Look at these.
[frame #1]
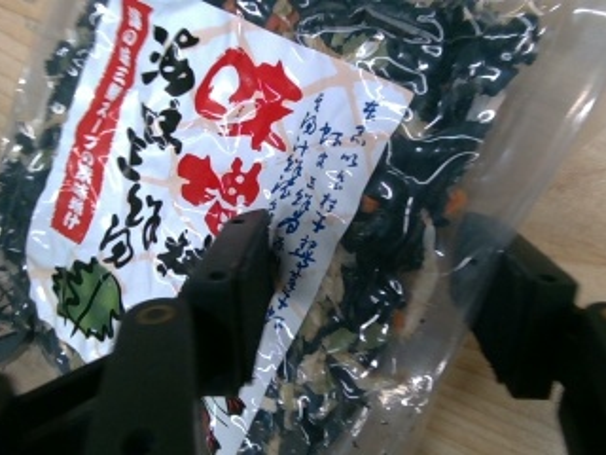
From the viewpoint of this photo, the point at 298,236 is 0.10 m away.
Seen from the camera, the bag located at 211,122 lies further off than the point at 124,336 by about 0.06 m.
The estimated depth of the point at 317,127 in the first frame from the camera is 0.11 m.
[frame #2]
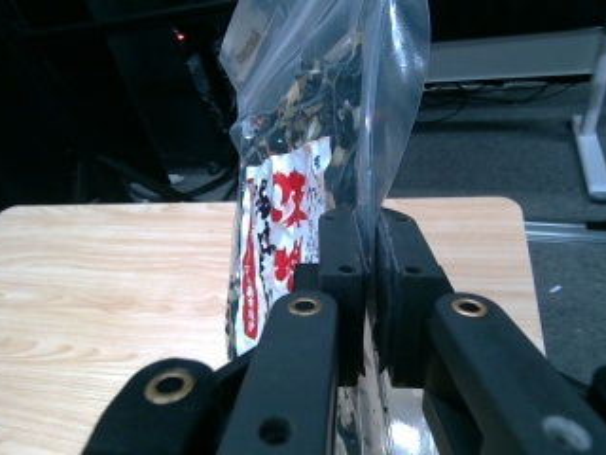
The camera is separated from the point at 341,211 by 0.12 m.
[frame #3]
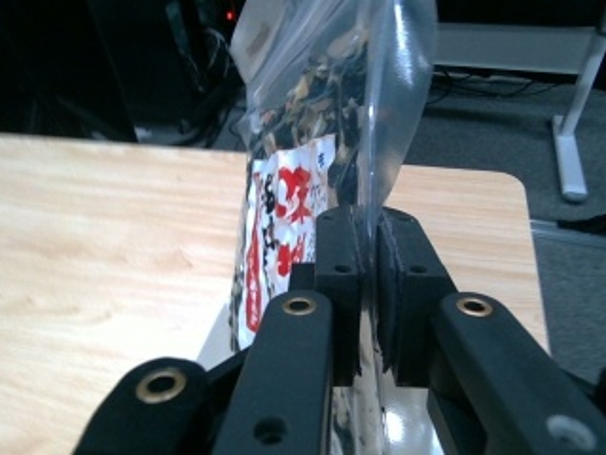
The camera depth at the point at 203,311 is 0.34 m.
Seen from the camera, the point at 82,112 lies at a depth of 1.37 m.
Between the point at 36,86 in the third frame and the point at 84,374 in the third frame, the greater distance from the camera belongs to the point at 36,86 in the third frame.
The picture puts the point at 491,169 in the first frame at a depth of 0.09 m.
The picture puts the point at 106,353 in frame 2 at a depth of 0.43 m.
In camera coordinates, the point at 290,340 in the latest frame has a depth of 0.07 m.
